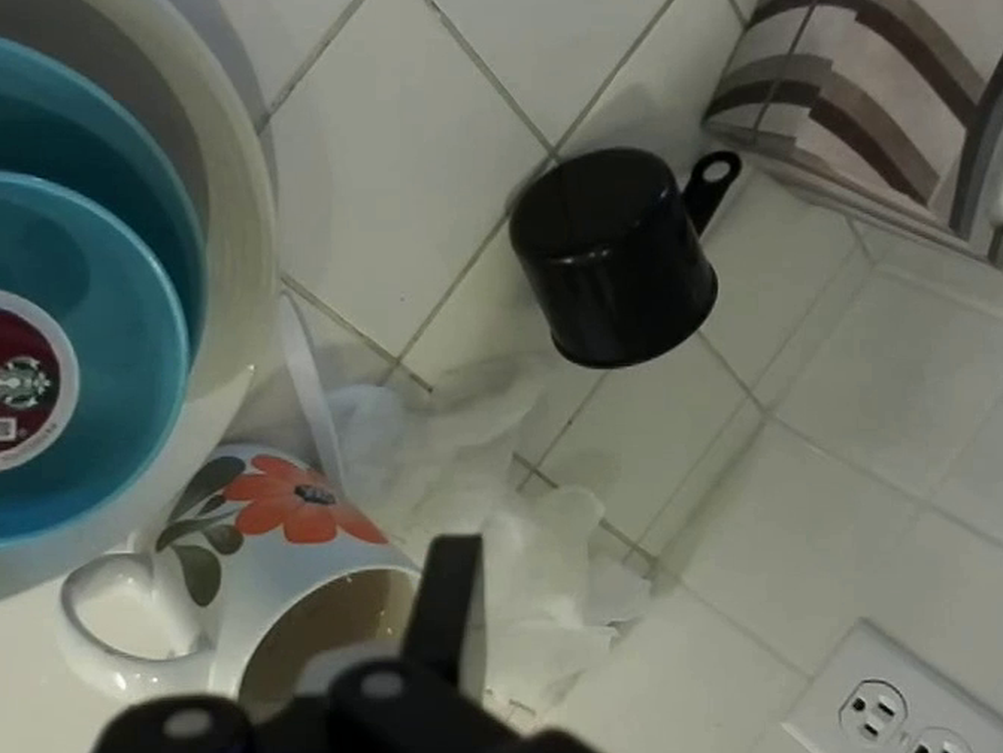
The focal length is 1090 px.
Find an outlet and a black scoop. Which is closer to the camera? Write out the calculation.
Outlet: pixel (915, 726), depth ~ 53.8 cm
Black scoop: pixel (612, 260), depth ~ 43.0 cm
Compare the depths: 43.0 < 53.8
Closer to the camera: black scoop
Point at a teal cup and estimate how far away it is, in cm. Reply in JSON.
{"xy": [120, 260], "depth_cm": 31.6}
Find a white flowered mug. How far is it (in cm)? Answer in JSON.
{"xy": [269, 520], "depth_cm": 38.3}
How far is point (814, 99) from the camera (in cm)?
47.1
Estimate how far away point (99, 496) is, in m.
0.331
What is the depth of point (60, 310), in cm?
31.3
